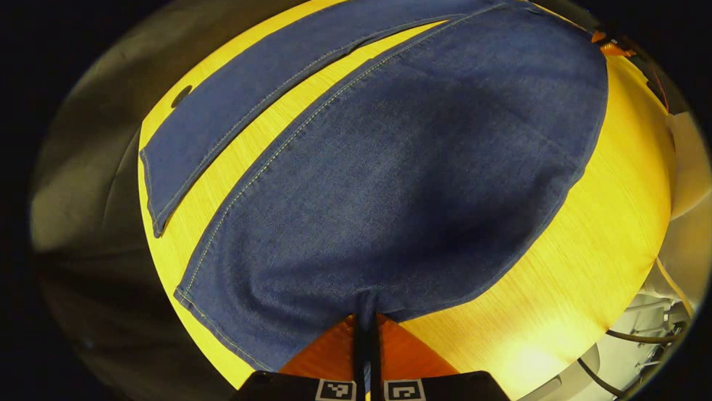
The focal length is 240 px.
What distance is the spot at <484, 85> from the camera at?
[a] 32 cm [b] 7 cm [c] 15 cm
c
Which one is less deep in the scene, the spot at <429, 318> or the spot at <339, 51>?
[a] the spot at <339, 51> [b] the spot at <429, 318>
b
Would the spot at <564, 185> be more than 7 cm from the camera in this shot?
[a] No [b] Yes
b
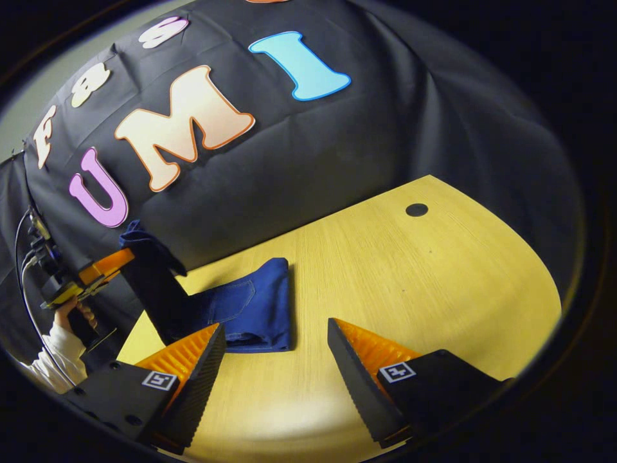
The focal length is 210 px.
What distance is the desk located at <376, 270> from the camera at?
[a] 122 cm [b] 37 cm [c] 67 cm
b
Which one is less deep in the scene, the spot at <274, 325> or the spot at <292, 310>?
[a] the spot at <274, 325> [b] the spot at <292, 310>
a
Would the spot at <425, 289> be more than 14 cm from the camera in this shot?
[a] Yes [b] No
a
